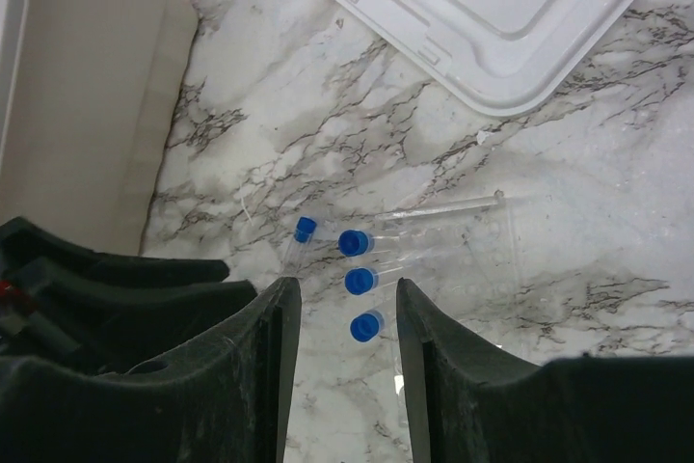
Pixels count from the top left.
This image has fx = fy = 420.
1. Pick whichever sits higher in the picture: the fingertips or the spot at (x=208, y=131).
The spot at (x=208, y=131)
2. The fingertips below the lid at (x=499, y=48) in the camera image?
Yes
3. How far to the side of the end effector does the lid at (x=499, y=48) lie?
Right by 85 mm
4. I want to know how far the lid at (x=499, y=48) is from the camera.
~240 mm
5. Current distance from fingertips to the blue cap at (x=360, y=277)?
~55 mm
